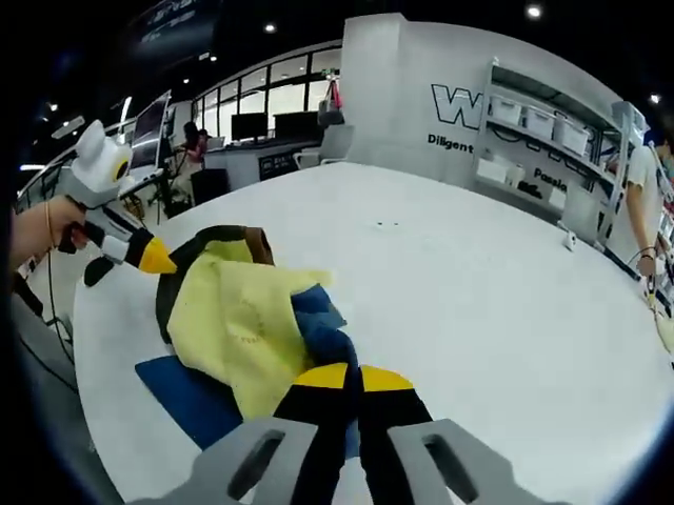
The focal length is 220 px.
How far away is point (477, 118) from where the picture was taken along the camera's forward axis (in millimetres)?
1717

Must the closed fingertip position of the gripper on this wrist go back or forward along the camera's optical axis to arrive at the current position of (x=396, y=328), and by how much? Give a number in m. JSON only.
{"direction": "forward", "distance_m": 0.101}

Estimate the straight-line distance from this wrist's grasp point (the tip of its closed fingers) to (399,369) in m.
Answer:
0.08

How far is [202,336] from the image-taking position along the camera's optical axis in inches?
5.54

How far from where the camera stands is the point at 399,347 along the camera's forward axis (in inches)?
8.18

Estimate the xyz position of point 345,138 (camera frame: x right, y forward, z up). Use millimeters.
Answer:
(-42, 1926, 1229)

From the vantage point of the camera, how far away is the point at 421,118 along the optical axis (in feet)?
6.59

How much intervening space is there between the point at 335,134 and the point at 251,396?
7.793ft

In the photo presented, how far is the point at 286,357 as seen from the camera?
128 millimetres

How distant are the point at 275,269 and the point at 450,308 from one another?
0.21m

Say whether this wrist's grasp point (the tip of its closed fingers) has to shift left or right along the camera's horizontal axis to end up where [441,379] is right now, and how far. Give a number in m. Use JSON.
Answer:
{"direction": "right", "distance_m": 0.075}

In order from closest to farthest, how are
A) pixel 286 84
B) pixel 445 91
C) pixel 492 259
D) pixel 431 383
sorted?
pixel 431 383 < pixel 492 259 < pixel 445 91 < pixel 286 84

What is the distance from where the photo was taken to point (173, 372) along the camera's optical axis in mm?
138

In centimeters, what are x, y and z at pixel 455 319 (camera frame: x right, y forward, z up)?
(12.6, 24.0, -6.7)

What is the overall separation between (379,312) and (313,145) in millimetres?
2517

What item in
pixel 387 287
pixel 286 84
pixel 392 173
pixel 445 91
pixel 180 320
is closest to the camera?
pixel 180 320

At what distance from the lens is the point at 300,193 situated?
0.59 metres

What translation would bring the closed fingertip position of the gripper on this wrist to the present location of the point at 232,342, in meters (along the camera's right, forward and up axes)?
(-0.091, 0.001, 0.002)

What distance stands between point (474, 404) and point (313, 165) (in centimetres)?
237.3

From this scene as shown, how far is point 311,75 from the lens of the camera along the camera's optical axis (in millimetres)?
2611

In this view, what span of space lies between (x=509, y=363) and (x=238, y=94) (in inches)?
219.19

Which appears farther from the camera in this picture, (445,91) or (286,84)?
(286,84)

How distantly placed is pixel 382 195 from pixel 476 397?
0.55m

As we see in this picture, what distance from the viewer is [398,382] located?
3.54 inches

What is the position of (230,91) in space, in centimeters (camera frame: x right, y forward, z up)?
(-275.6, 335.7, 397.2)

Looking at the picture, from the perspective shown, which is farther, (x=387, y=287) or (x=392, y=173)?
(x=392, y=173)
